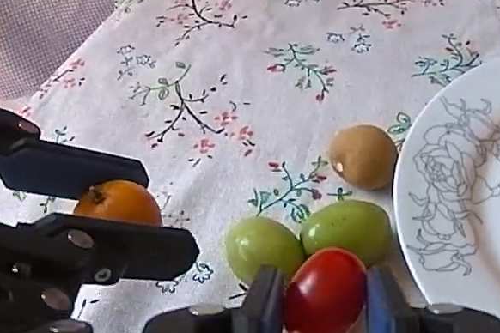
Q: Say someone nudges the white plate at x=498, y=206 straight away from the middle of the picture. Would it slide left or right?
A: Right
Q: If you swept your gaze across the photo from one side edge to the other, which edge, right or left, should you start from to reach the white plate at x=498, y=206 as early as possible?
A: Right
Q: Would the red tomato at x=326, y=295 need a longer hook than the brown round fruit at x=360, y=152 to pull it in to the camera?
A: No
